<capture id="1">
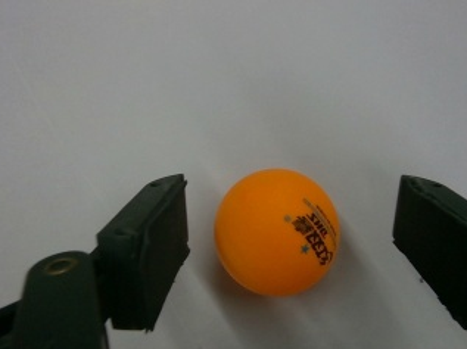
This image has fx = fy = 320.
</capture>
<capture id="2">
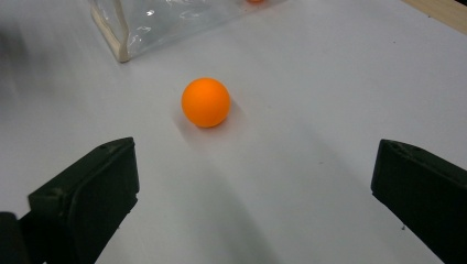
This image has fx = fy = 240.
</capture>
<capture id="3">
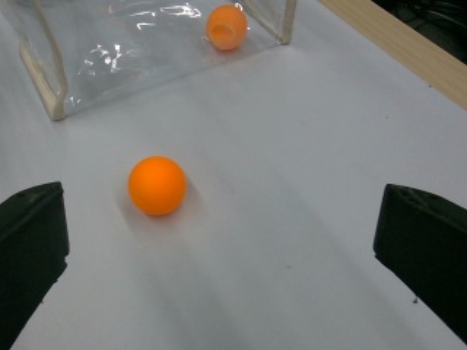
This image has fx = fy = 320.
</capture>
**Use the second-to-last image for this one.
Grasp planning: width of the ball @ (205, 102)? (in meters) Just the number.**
0.039

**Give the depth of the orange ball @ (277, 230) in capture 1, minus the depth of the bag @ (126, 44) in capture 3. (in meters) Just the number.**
-0.237

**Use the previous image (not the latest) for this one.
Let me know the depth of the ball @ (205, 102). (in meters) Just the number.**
0.180

